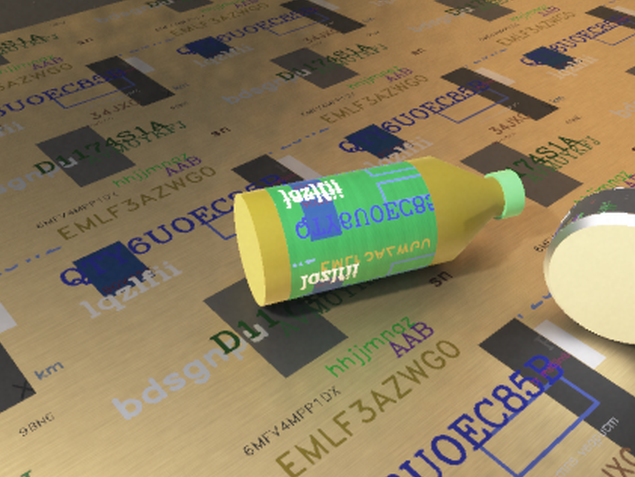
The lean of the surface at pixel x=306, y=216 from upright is 60 degrees.
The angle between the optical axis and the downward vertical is 51 degrees.
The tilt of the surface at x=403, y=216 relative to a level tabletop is 50 degrees.
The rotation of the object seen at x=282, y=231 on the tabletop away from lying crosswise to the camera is 20 degrees.
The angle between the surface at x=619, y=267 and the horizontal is 90 degrees.
